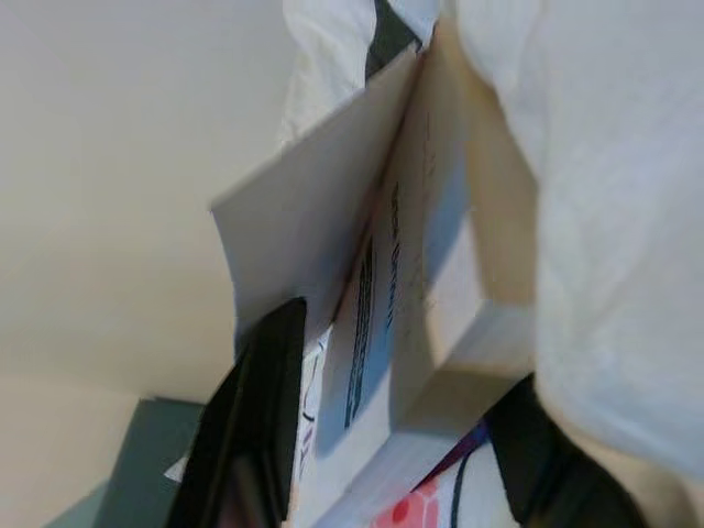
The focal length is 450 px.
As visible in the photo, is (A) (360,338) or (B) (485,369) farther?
(A) (360,338)

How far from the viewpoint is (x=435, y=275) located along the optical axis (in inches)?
3.23

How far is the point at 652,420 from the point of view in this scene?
81mm

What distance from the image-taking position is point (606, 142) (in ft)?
0.307

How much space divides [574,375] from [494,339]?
0.063 feet

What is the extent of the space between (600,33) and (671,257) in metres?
0.053

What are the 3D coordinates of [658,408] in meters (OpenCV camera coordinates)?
(0.056, 0.028, 0.080)

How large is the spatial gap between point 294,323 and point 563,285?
2.09 inches

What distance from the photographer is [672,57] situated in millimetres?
92

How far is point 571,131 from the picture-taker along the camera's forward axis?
9.8 cm

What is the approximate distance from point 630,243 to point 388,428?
6.0 cm

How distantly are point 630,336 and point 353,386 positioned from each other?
0.210 ft

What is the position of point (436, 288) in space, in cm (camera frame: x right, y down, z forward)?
(1.5, 0.6, 8.1)

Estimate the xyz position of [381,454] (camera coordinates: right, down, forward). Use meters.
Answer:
(0.006, 0.043, 0.097)

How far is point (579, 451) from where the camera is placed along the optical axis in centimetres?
7.6

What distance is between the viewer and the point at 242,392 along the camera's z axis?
7.5 centimetres

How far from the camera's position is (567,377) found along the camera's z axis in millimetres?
79

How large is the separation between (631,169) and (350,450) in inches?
3.58

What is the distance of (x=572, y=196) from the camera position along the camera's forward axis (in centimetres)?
9.4

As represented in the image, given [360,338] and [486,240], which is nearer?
[486,240]
